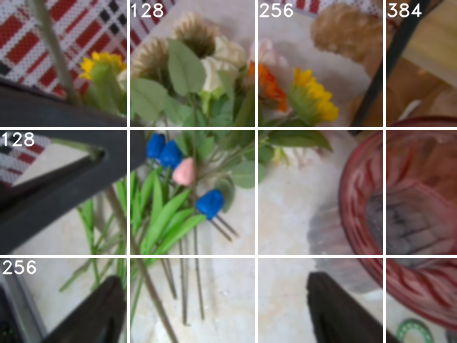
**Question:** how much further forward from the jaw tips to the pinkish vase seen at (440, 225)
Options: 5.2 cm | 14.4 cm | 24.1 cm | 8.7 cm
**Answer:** 5.2 cm

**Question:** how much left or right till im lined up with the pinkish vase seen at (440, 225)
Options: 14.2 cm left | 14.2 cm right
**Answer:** 14.2 cm right

